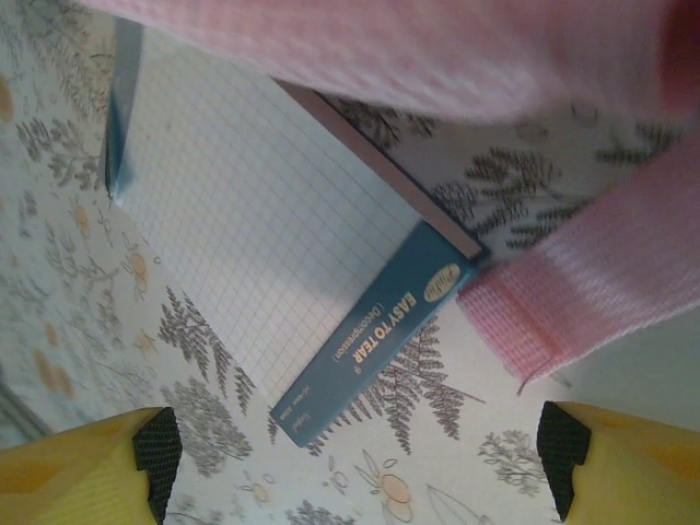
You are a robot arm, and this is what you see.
What's the depth of the blue binding strip at pixel [377, 345] in this frame?
4.4 inches.
What's the depth of point [629, 439] in this frame?
2.8 inches.
What's the depth of point [568, 189] in this frame?
3.5 inches.
